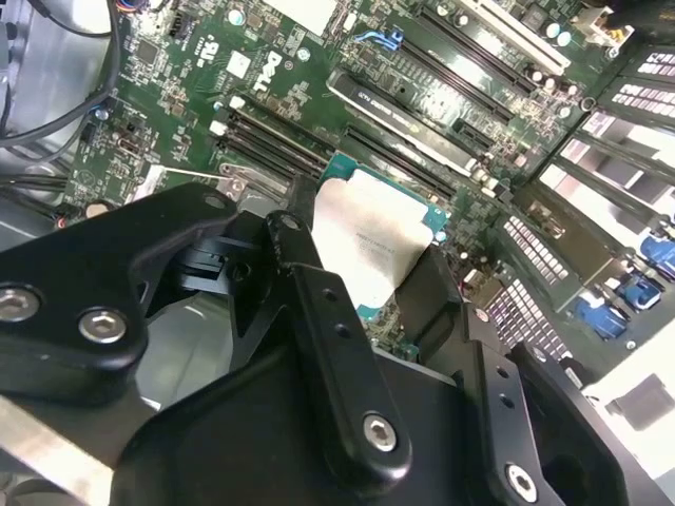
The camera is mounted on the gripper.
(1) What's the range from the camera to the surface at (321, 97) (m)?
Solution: 0.275 metres
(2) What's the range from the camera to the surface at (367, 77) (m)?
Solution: 0.268 metres
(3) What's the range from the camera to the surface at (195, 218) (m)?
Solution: 0.095 metres
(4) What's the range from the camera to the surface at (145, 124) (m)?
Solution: 0.284 metres
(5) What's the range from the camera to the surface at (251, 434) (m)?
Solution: 0.061 metres
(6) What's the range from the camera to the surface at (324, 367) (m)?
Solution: 0.069 metres
